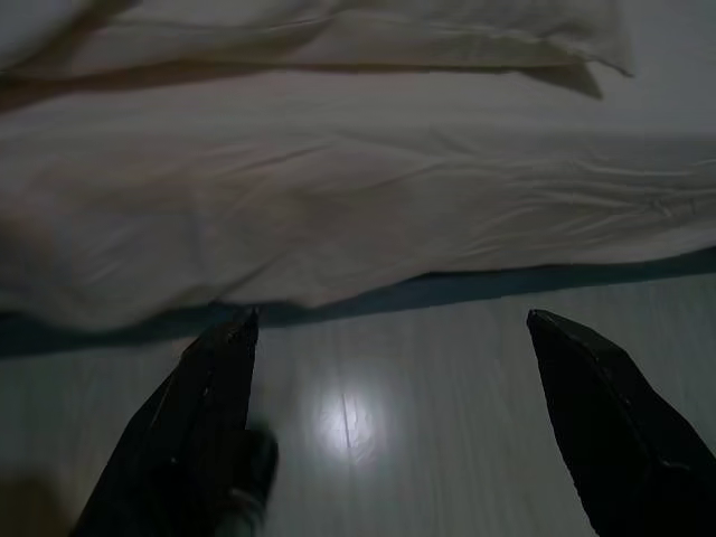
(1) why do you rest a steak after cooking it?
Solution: Resting lets the juices settle back into the meat so fewer run out when you cut it.
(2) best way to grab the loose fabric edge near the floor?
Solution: Pinch a fold of the fabric gently and lift it slowly so it doesn't snag or drag.
(3) Which one is more in the foreground, the spot at pixel (581, 173) or the pale floor seen at (369, 425)?
Solution: The spot at pixel (581, 173)
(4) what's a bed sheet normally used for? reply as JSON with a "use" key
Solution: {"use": "covering a mattress"}
(5) Along the viewing direction, how far away is the spot at pixel (643, 217)?
Solution: Around 459 mm
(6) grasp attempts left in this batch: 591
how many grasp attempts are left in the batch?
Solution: There are 591 grasp attempts left in the batch.
(7) I want to know how far the pale floor seen at (369, 425) is from the hanging sheet seen at (337, 214).
Solution: Around 412 mm
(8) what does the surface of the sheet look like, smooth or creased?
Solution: It's creased, with wrinkles and folds running along the side that hangs down.
